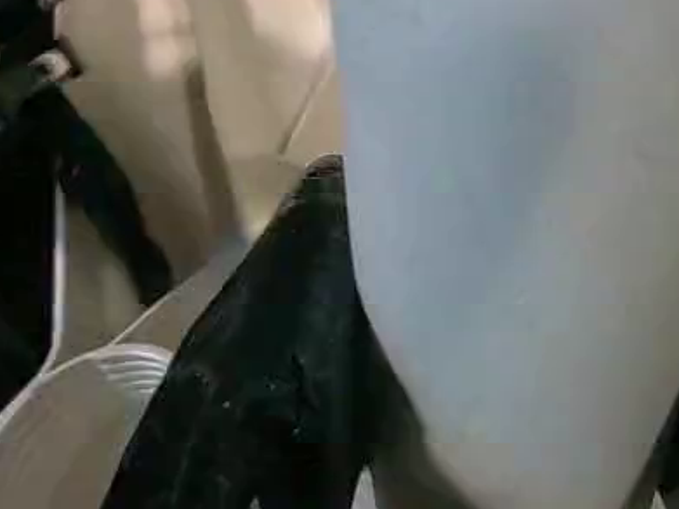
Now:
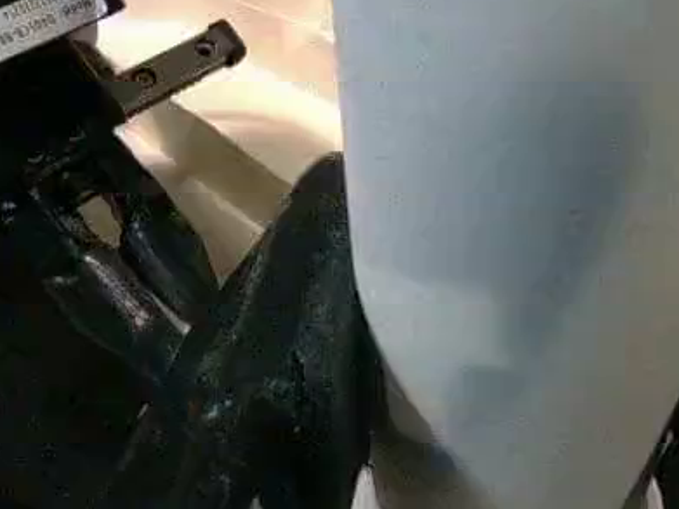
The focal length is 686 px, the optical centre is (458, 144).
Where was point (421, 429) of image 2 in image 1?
on the gripper
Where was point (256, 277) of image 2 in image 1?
on the gripper
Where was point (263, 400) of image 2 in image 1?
on the gripper
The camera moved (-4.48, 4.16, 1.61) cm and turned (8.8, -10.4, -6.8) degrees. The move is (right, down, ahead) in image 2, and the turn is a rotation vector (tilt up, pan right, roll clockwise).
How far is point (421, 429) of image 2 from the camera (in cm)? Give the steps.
In image 1: it moves with the camera, so can't triangulate
Depth ≈ 7.1 cm
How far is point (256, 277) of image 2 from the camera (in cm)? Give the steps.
In image 1: it moves with the camera, so can't triangulate
Depth ≈ 6.6 cm
